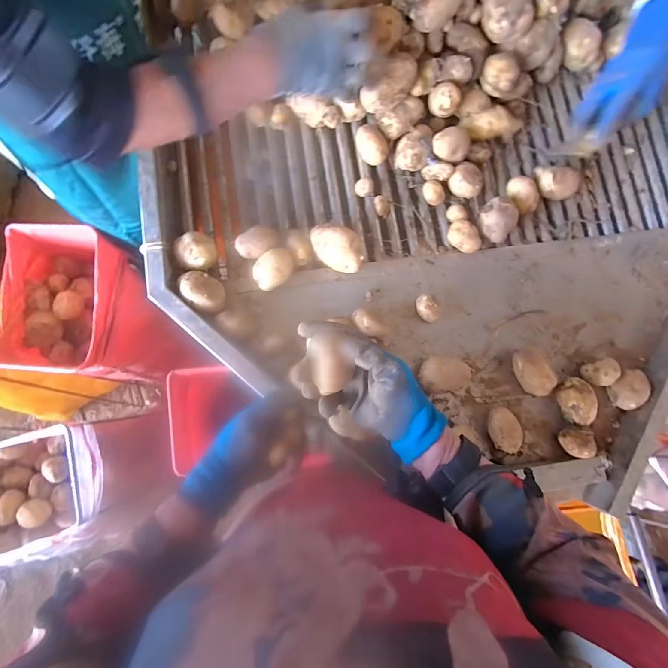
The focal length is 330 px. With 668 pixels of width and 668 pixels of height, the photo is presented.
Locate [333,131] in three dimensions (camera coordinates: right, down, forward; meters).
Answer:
(0.000, -0.359, 0.582)

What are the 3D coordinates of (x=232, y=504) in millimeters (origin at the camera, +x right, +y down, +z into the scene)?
(-104, 174, 337)

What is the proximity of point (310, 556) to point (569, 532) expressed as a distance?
9.06 inches

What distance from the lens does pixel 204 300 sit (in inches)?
18.62

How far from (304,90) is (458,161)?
278 mm

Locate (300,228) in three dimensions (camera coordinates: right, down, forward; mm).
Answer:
(-56, -179, 557)

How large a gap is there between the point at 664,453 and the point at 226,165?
40.34 inches

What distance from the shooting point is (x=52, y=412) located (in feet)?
3.504

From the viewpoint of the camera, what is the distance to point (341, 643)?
0.576 ft

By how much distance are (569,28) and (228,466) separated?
3.034ft

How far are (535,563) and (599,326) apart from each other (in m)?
0.467

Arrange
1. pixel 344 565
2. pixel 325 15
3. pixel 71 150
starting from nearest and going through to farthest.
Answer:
pixel 344 565 → pixel 71 150 → pixel 325 15

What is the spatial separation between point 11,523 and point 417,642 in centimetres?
79.9

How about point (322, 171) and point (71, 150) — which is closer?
point (71, 150)

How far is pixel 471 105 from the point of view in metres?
0.577

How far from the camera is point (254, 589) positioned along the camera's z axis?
0.704 ft

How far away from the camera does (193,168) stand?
55.7 centimetres

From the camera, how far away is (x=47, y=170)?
1.611 ft

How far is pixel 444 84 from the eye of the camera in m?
0.538

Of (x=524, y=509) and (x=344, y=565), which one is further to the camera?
(x=524, y=509)

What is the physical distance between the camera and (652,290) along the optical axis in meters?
0.582

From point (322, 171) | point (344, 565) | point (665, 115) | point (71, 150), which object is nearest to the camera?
point (344, 565)

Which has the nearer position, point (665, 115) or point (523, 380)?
point (523, 380)
